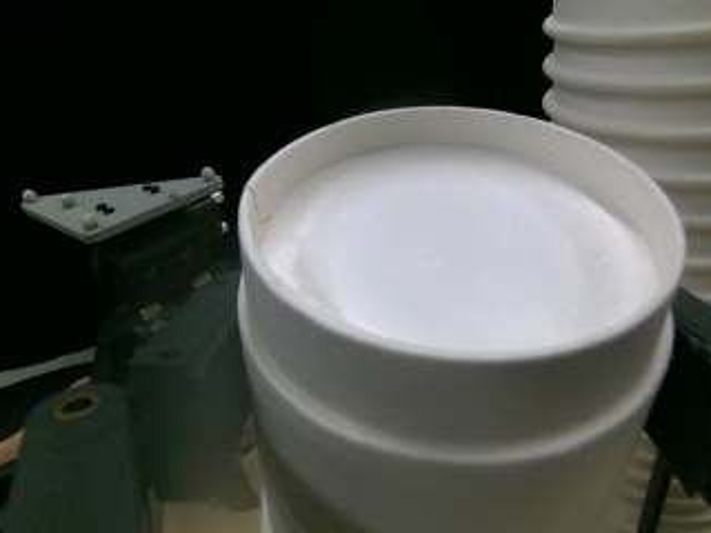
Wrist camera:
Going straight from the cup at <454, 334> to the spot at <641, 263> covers 1.2 inches.
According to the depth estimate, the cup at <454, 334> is 2.5 inches from the camera.
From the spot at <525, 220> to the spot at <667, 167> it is 2.9 inches.
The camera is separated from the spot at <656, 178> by 4.8 inches.
